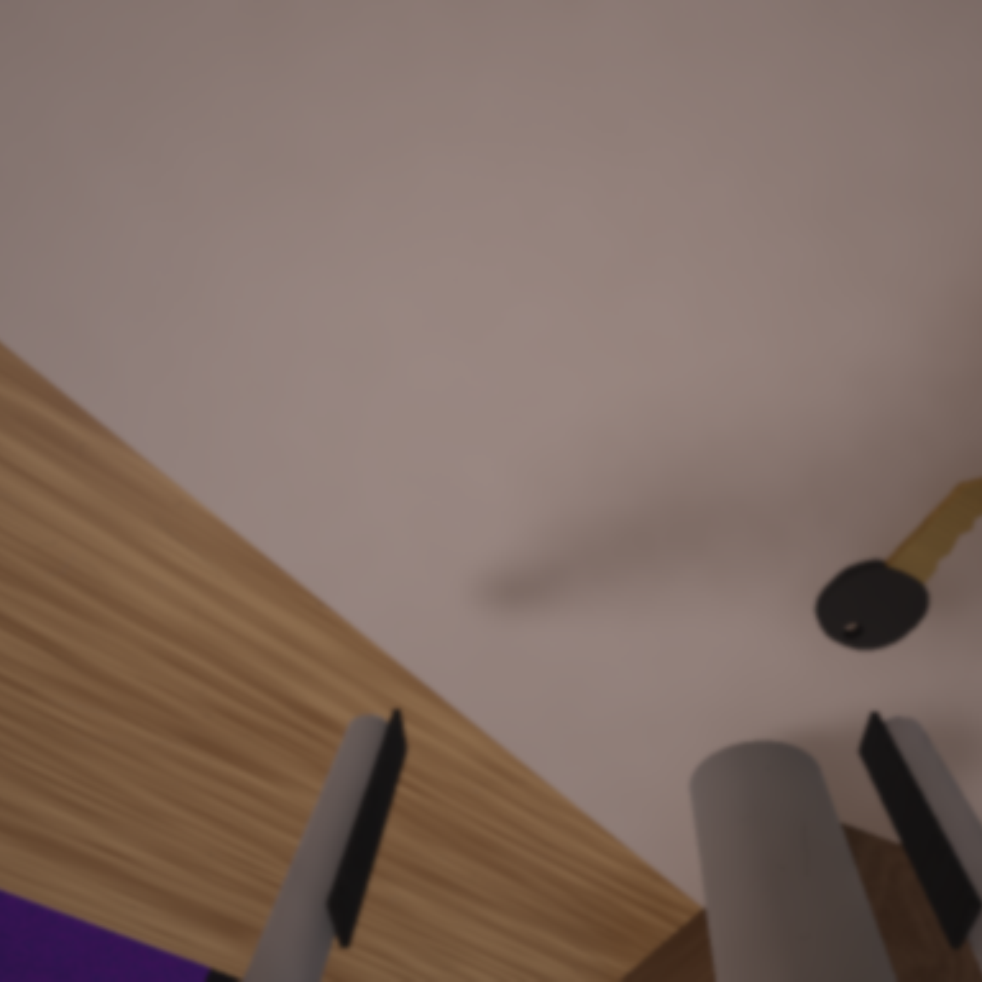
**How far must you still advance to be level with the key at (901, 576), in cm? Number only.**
2.2

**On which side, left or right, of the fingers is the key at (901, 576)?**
right

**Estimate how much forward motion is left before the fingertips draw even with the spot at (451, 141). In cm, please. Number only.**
2.5

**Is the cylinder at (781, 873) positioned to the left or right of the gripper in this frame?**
right

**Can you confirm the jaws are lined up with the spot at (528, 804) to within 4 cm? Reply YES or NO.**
NO.

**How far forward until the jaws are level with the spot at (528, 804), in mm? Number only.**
29

